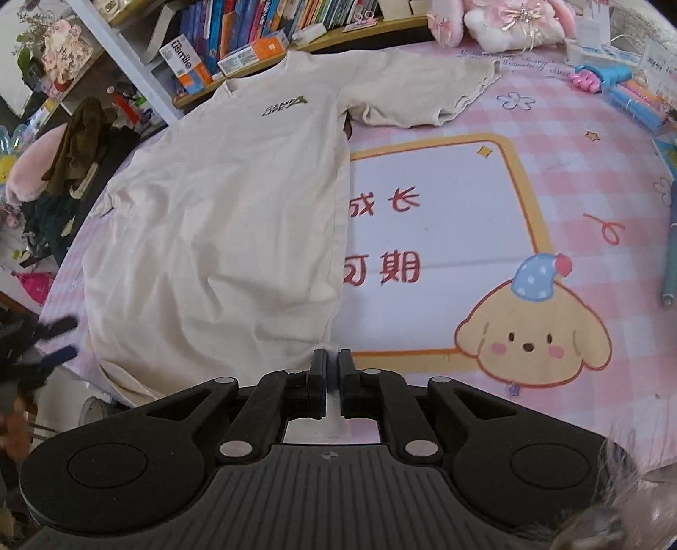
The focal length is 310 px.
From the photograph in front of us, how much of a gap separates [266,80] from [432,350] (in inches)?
22.70

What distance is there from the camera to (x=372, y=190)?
265mm

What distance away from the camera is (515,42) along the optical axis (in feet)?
0.931

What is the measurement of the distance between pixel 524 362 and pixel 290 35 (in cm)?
68.4

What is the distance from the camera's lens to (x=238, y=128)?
1.472ft

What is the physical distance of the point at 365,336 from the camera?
0.202 meters

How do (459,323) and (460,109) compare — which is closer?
(459,323)

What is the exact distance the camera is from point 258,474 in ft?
0.162

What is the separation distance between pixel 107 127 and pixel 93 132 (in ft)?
0.430

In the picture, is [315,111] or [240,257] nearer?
[240,257]

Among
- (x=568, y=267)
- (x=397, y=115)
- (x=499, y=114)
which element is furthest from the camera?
(x=397, y=115)

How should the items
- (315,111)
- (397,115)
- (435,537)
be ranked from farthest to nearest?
(315,111) → (397,115) → (435,537)

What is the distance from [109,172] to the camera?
66.9cm

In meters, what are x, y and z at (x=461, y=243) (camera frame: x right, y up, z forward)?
(0.094, 0.028, 0.206)

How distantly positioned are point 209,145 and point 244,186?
185 millimetres

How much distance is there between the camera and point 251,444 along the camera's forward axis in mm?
58

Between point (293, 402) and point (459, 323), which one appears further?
point (459, 323)

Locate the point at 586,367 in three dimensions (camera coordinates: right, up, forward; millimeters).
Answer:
(151, -48, 134)

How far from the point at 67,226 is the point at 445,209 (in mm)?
907

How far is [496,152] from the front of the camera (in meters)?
0.234

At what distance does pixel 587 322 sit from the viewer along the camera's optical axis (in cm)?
14.5

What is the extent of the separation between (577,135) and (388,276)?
241mm

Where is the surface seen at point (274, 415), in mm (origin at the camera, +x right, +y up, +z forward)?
(-12, -31, 71)
